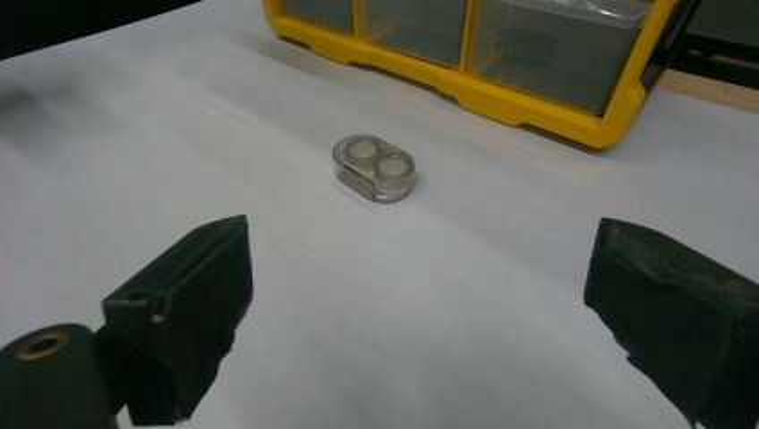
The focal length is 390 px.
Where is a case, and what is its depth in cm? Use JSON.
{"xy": [375, 165], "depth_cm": 27.1}
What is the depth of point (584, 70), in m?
0.276
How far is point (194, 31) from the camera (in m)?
0.495
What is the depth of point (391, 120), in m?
0.341
